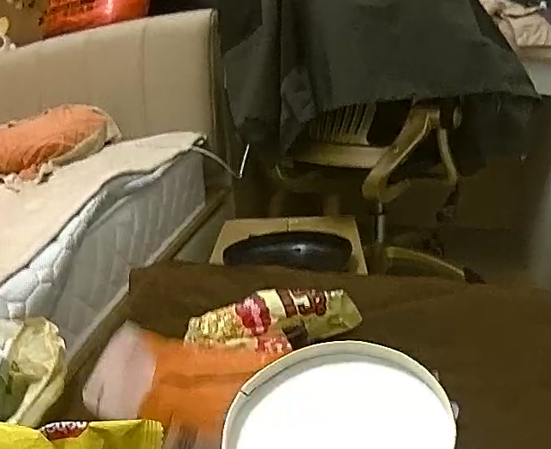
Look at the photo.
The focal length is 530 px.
> Out of the spot at pixel column 313, row 425 and the spot at pixel column 143, row 196, which is closer in?
spot at pixel column 313, row 425
> Out of the spot at pixel column 171, row 130 and the spot at pixel column 378, row 283, which is closer in?
spot at pixel column 378, row 283
> Out of the spot at pixel column 293, row 379 and the spot at pixel column 472, row 50, which is closer in?
spot at pixel column 293, row 379
> what depth is the spot at pixel column 186, row 213 at
In centimetres, please.
125.0
> What is the direct line distance between the spot at pixel column 186, row 213 and the spot at pixel column 313, row 425? In centimetres, please.
116.9
